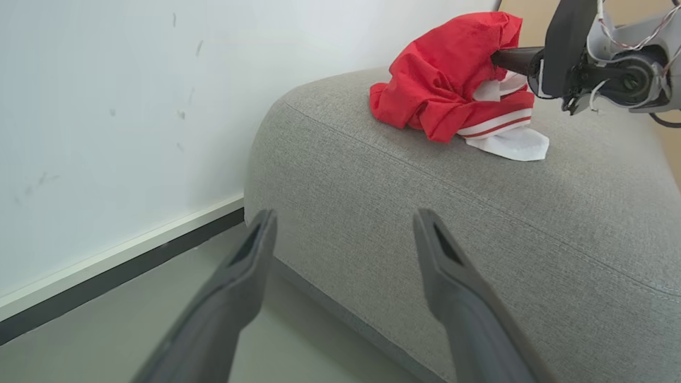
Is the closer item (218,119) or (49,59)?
(49,59)

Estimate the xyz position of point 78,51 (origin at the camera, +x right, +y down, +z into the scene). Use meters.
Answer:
(-0.282, -0.151, 0.364)

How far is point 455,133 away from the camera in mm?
357

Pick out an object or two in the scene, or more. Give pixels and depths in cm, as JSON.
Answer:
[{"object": "seat", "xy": [512, 220], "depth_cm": 32.5}, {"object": "dark baseboard", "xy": [68, 296], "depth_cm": 46.5}]

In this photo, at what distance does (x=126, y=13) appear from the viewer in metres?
0.39

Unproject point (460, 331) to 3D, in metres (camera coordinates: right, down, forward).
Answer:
(0.029, 0.034, 0.081)

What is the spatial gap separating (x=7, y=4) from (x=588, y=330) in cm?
60.7

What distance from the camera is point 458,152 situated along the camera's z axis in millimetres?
372

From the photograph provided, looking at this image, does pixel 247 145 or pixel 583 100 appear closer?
pixel 583 100

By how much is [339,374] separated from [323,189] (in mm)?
284

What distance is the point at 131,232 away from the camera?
0.51m

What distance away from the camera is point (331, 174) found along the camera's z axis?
0.41m

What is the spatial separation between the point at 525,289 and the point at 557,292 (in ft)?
0.09

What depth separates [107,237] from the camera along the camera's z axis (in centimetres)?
48.3

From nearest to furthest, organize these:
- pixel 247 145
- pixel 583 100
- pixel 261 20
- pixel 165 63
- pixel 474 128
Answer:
pixel 583 100
pixel 474 128
pixel 165 63
pixel 261 20
pixel 247 145

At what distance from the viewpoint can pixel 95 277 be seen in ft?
1.60

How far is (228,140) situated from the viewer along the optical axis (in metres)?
0.59

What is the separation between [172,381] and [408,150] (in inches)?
13.64
